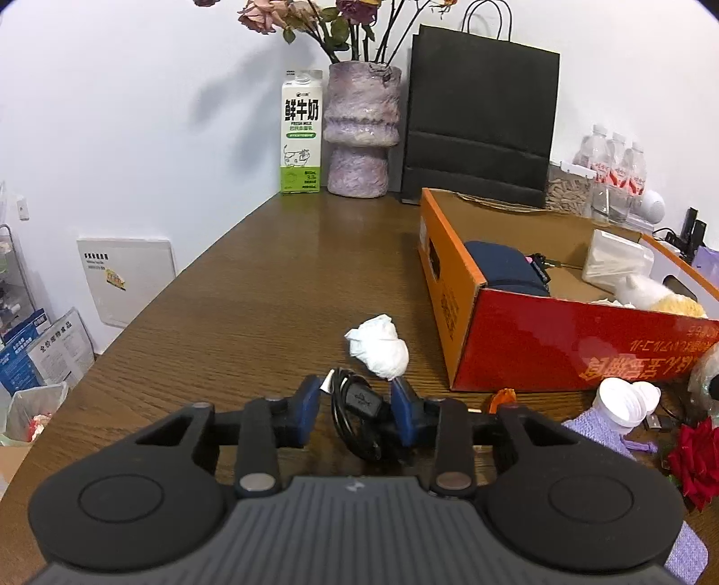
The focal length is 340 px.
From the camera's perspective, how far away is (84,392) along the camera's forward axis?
0.164 metres

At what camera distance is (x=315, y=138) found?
546mm

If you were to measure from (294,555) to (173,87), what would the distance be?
868 millimetres

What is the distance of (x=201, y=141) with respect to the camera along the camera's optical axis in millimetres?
649

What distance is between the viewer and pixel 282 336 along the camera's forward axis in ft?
0.769

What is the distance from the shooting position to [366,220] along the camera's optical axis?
1.541 feet

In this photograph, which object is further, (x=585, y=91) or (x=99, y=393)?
(x=585, y=91)

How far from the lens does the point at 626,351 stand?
0.542 ft

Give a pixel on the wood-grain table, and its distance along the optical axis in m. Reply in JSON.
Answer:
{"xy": [252, 293], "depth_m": 0.282}

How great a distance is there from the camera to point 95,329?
1010 millimetres

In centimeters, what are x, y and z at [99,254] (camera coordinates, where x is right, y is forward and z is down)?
(-81.3, 82.5, -14.7)

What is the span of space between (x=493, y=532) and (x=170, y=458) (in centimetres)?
6.7

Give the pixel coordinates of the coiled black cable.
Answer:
[357, 416]

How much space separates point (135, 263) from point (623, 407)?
1077 millimetres

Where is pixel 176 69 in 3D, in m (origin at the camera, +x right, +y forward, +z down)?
(-0.419, 0.556, -0.535)

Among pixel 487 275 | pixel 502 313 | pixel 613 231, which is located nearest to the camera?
pixel 502 313

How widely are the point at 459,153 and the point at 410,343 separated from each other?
1.369 ft

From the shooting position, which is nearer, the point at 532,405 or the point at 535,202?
the point at 532,405

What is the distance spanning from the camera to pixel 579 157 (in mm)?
559
